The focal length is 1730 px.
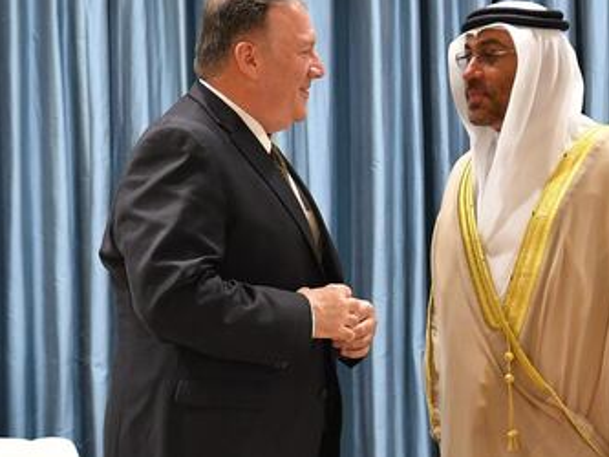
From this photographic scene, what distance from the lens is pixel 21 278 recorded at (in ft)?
14.6

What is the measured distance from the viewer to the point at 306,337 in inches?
108

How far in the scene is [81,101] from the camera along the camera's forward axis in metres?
4.51

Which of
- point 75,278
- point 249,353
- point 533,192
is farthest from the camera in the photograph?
point 75,278

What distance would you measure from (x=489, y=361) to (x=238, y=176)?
657 millimetres

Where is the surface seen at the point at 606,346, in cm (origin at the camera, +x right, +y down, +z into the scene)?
(55, 22, 315)

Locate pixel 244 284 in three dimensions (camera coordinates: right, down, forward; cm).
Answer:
(-10, 9, 279)

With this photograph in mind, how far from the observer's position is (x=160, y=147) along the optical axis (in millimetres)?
2820

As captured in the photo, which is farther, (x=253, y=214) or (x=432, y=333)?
(x=432, y=333)

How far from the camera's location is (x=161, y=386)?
2.78 m

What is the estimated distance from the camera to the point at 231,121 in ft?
9.55

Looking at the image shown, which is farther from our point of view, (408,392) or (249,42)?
(408,392)

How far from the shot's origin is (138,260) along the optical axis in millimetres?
2748

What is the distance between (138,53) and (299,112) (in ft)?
5.20

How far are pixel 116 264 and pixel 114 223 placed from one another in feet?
0.25

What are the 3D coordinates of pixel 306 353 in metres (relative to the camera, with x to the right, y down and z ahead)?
(0.00, 0.20, 2.77)

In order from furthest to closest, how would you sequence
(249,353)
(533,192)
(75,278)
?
(75,278) → (533,192) → (249,353)

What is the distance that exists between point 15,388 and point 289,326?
1859mm

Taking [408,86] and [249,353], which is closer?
[249,353]

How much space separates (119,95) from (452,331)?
5.22 ft

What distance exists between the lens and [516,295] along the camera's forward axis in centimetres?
319

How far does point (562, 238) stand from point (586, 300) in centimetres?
12

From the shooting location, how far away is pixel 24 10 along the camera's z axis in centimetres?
452
